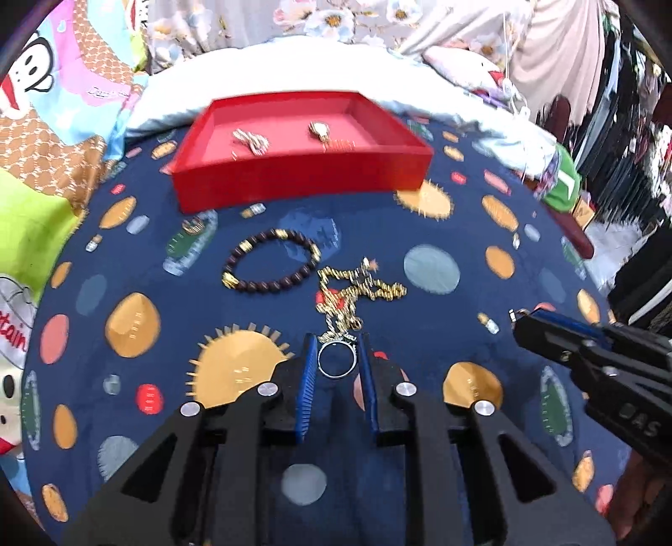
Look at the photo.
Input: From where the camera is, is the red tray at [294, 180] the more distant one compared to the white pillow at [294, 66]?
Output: No.
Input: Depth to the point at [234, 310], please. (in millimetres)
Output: 161 millimetres.
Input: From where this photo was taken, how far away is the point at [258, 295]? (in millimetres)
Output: 170 millimetres.
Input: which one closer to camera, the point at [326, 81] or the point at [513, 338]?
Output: The point at [513, 338].
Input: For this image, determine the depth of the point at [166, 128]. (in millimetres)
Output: 333 millimetres.
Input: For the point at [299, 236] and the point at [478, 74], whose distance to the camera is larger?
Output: The point at [478, 74].
